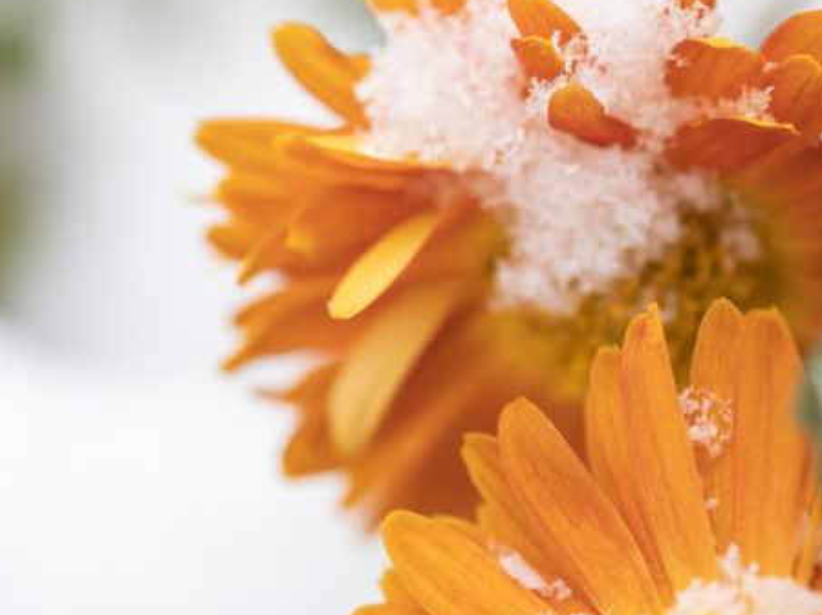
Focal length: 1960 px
Question: How far back from the lens is point [634, 528]?
Answer: 11.7 centimeters

Question: Estimate the camera's range to point [619, 520].
Answer: 11.7 centimeters

Question: I want to know how far the flower petal at [665, 458] is from the camera.
Answer: 11.4 centimeters

Question: So how far away from us is point [808, 216] in this picture?
Answer: 12.7 centimeters

Question: What distance is point [661, 546] from the camera at?
Answer: 11.7 centimeters

Question: I need the actual distance from the flower petal at [665, 458] to point [808, 216], not the on-screen one.
Answer: 2.2 centimeters

